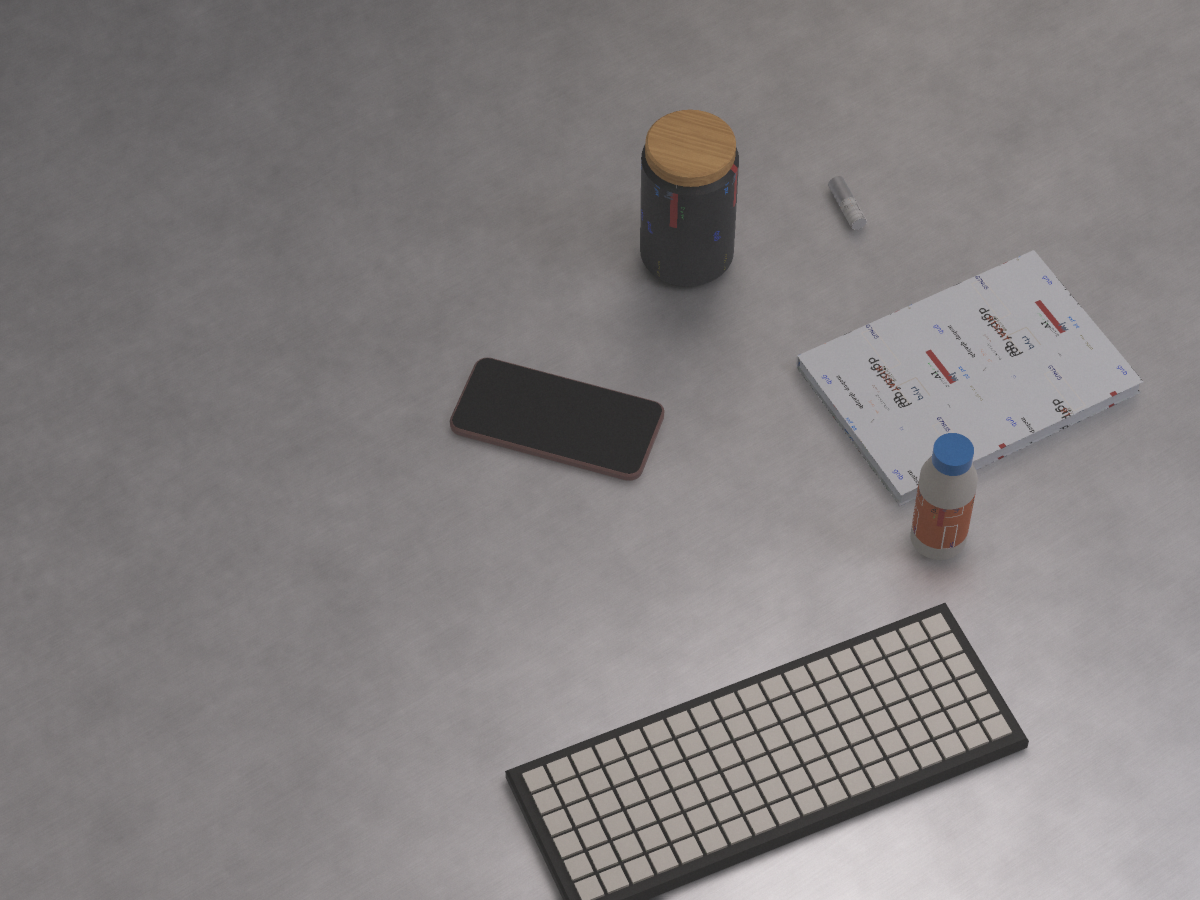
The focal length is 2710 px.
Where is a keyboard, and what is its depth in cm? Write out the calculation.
Position in the image: (765, 761)
Opposite edges: (539, 849), (989, 676)
Size in the image = sqrt((989 - 539)^2 + (849 - 676)^2) = 482 px
Physical size: about 35.8 cm
Distance from the camera = focal length * physical size / size in the image = 2710 * 35.8 / 482 = 201.3 cm
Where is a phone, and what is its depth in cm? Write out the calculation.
Position in the image: (557, 418)
Opposite edges: (462, 392), (653, 444)
Size in the image = sqrt((653 - 462)^2 + (444 - 392)^2) = 198 px
Physical size: about 16.0 cm
Distance from the camera = focal length * physical size / size in the image = 2710 * 16.0 / 198 = 219.0 cm
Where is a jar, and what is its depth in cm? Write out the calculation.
Position in the image: (688, 198)
Opposite edges: (687, 285), (690, 110)
Size in the image = sqrt((690 - 687)^2 + (285 - 110)^2) = 175 px
Physical size: about 14.9 cm
Distance from the camera = focal length * physical size / size in the image = 2710 * 14.9 / 175 = 230.7 cm
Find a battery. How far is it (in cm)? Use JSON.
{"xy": [847, 203], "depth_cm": 226.6}
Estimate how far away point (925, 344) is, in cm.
217.7
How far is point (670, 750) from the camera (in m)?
1.96
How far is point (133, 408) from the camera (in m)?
2.16
